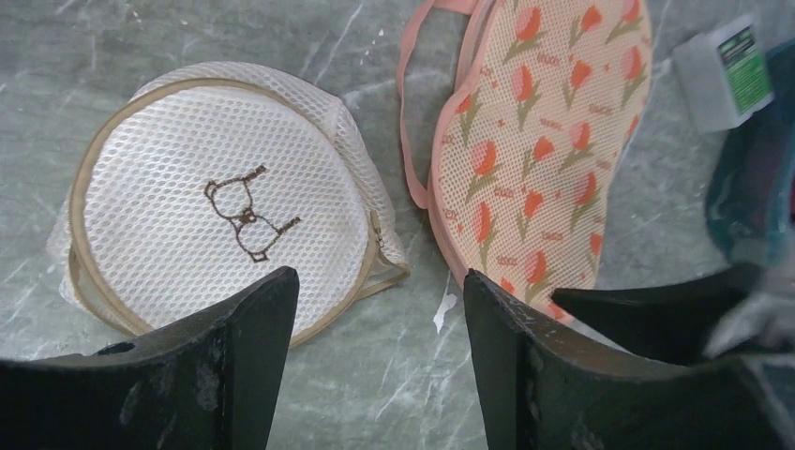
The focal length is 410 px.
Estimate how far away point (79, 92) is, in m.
0.234
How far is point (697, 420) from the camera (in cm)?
3.9
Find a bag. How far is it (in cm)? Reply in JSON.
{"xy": [227, 189], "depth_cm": 23.6}
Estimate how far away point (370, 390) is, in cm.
30.5
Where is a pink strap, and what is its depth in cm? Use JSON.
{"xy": [418, 191], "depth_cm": 31.9}
